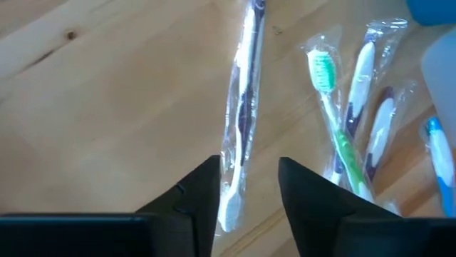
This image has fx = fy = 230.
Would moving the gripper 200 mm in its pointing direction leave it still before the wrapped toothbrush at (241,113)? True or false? False
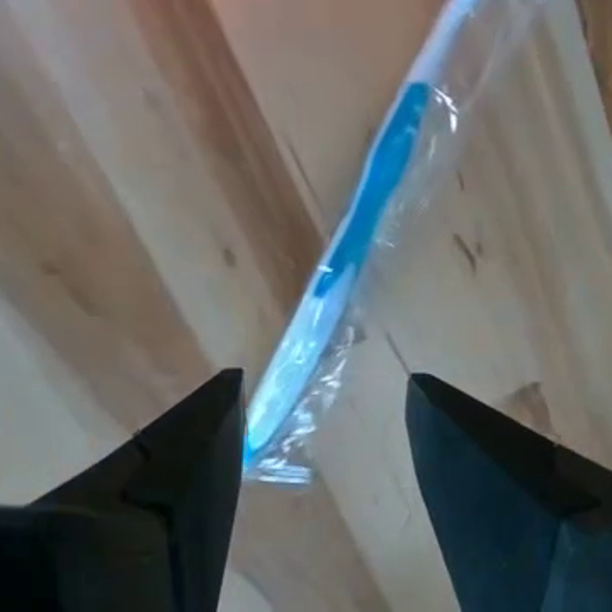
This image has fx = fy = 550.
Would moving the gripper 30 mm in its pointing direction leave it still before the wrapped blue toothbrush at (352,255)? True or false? True
